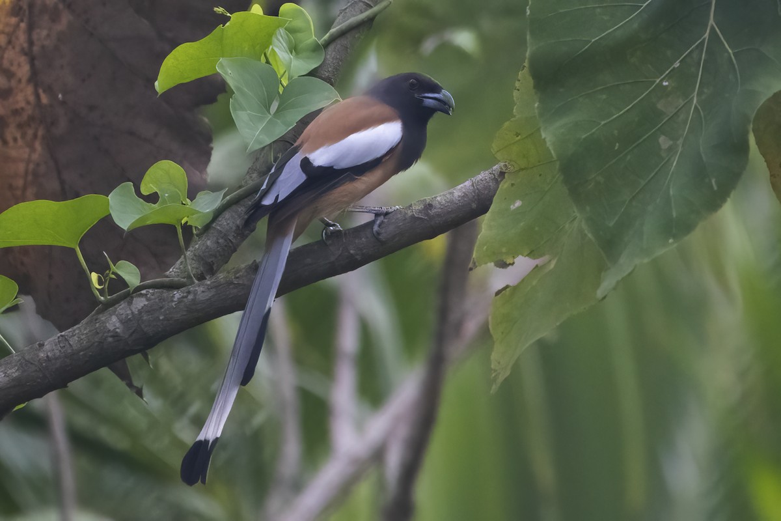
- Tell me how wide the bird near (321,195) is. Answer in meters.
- My estimate is 0.106 m.
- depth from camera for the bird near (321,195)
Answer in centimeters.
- 108.5 cm from the camera.
